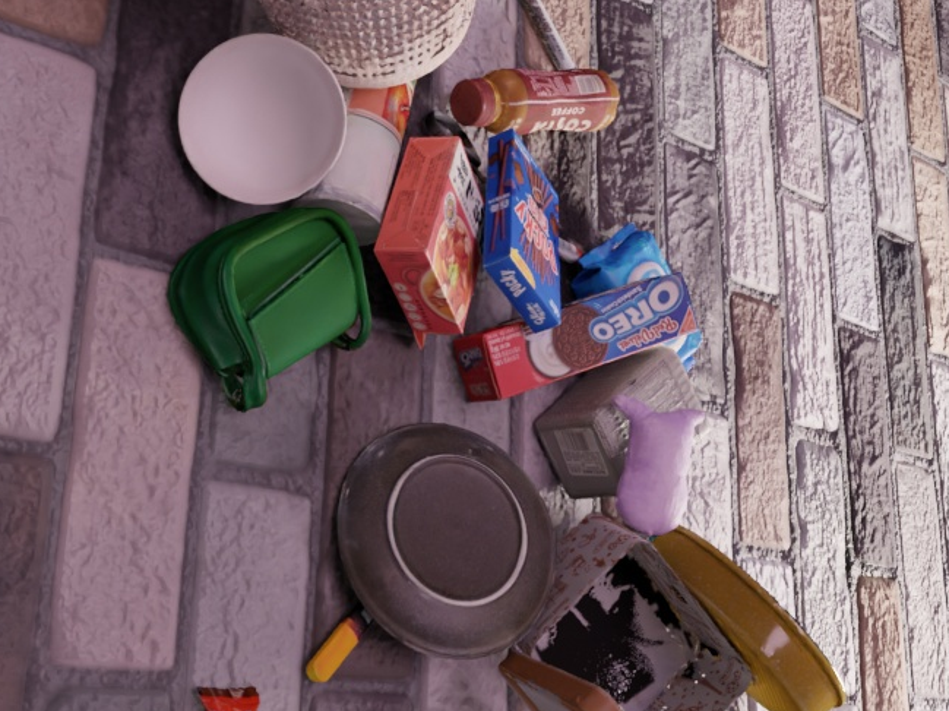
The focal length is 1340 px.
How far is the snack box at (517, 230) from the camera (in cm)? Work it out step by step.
Opposite edges: (516, 132), (524, 321)
True size: about 15.2 cm
Size in pixels = sqrt((524 - 516)^2 + (321 - 132)^2) = 189 px
Depth = focal length * true size / size in pixels = 1340 * 15.2 / 189 = 107.8 cm
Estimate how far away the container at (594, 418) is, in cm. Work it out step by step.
Opposite edges: (555, 475), (678, 357)
True size: about 14.4 cm
Size in pixels = sqrt((678 - 555)^2 + (475 - 357)^2) = 170 px
Depth = focal length * true size / size in pixels = 1340 * 14.4 / 170 = 113.5 cm
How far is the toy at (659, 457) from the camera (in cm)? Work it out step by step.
Opposite edges: (648, 405), (648, 537)
True size: about 10.4 cm
Size in pixels = 537 - 405 = 132 px
Depth = focal length * true size / size in pixels = 1340 * 10.4 / 132 = 105.6 cm
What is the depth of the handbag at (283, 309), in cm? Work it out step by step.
Opposite edges: (193, 347), (359, 246)
True size: about 13.6 cm
Size in pixels = sqrt((359 - 193)^2 + (347 - 246)^2) = 194 px
Depth = focal length * true size / size in pixels = 1340 * 13.6 / 194 = 93.9 cm
